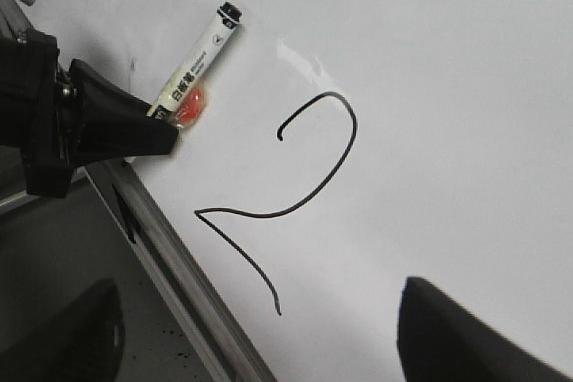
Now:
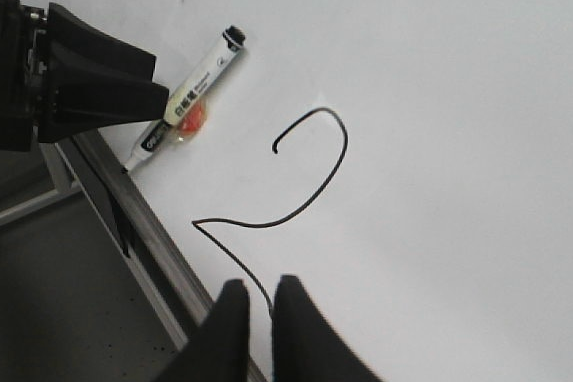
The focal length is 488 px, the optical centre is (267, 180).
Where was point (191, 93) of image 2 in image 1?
[188, 75]
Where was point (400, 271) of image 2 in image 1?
[412, 264]
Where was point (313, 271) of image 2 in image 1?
[320, 263]
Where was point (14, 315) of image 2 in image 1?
[23, 299]
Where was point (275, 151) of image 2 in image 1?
[280, 138]
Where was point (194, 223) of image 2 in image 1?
[196, 213]
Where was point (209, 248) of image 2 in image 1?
[212, 239]
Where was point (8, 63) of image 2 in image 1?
moved
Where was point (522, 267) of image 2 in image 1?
[543, 261]
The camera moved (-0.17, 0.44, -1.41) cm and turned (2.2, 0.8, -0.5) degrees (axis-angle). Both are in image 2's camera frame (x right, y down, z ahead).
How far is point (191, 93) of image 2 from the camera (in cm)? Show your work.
Same point in image 1: (188, 75)
Lens distortion: small
Corrected for the turn = (188, 75) rotated by (-2.2, -0.8, 0.5) degrees = (182, 94)
Disparity in x = 182 - 191 = -9 px, too small to triangulate
Depth ~ 33.5 cm
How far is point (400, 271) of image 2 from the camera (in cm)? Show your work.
Same point in image 1: (412, 264)
Lens distortion: small
Corrected for the turn = (412, 264) rotated by (-2.2, -0.8, 0.5) degrees = (405, 284)
Disparity in y = 284 - 271 = 13 px
Pixels from centre = 284 - 180 = 104 px
Depth = (focal length * move down - pixels from centre * move ahead) / disparity = (488 * 0.44 - 104 * (-1.41)) / 13 = (214.72 - (-146.64)) / 13 = 361.36 / 13 = 27.8 cm
